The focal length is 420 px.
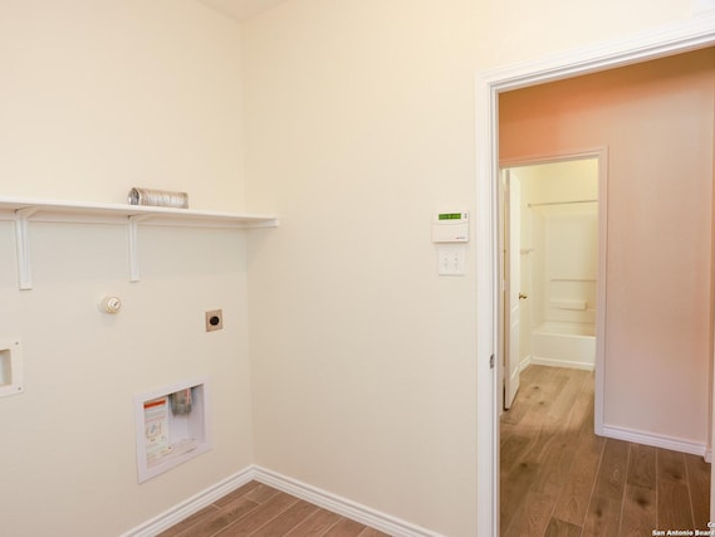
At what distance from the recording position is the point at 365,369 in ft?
7.20

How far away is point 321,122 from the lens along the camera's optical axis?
89.3 inches

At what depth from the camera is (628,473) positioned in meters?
2.68

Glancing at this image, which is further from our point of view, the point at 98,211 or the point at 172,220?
the point at 172,220

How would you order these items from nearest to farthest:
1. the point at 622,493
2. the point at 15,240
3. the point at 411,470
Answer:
1. the point at 15,240
2. the point at 411,470
3. the point at 622,493

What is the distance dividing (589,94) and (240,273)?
9.27ft

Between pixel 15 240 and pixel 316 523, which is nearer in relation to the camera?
pixel 15 240

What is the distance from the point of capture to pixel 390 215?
2066 mm

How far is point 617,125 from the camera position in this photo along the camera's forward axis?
305cm

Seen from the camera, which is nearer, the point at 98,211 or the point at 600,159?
the point at 98,211

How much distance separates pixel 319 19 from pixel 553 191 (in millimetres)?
4363

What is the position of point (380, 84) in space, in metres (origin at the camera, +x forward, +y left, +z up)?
(2.05, -0.11, 0.89)

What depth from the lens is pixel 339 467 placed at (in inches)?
91.4

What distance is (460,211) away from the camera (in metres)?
1.85

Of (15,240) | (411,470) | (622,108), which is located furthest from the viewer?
(622,108)

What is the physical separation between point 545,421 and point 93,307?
334cm

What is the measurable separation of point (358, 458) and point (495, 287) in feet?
3.85

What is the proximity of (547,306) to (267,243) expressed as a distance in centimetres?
476

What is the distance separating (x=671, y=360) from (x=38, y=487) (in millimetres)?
3754

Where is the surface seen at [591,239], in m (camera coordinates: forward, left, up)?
(5.53, -3.07, 0.38)

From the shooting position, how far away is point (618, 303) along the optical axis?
3.14 metres

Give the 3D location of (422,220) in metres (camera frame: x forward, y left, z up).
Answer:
(1.97, -0.31, 0.22)

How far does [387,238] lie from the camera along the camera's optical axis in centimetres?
208
